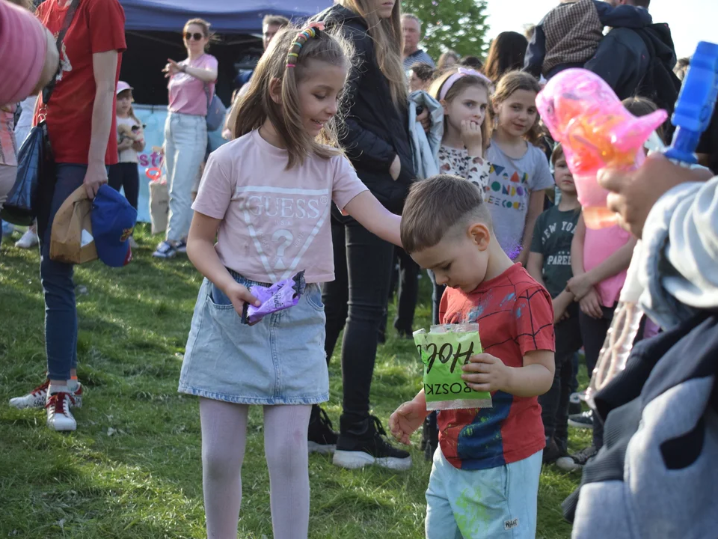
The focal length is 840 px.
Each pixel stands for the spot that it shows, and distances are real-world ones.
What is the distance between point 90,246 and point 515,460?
244 cm

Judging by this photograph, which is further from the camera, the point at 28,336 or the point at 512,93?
the point at 28,336

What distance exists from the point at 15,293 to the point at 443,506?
5.22m

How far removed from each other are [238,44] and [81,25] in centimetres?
906

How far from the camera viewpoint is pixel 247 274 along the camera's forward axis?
2541mm

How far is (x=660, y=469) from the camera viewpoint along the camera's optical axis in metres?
1.26

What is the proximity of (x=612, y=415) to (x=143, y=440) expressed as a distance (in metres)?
2.96

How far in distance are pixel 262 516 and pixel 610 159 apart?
7.31 feet

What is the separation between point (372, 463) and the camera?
375cm

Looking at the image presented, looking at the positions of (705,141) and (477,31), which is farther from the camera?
(477,31)

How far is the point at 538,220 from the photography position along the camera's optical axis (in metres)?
4.10

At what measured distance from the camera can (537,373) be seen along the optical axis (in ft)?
7.03

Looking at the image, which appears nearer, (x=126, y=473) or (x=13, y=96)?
(x=13, y=96)

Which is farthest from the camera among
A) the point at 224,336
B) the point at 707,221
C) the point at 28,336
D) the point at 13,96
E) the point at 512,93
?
the point at 28,336

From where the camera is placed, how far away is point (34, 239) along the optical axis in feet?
28.9

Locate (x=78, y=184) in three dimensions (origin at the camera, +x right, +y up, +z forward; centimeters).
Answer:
(-132, 40, 394)

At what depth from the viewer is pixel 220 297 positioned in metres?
2.55

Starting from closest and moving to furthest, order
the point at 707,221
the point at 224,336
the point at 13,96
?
1. the point at 707,221
2. the point at 13,96
3. the point at 224,336

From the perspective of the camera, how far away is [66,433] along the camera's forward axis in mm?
3887

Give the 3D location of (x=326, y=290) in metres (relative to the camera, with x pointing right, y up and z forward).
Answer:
(-0.16, -0.10, 4.02)

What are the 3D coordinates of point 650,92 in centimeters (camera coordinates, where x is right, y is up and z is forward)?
(164, 99, 474)

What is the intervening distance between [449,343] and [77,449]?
89.1 inches

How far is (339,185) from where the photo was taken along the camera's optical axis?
2.72 meters
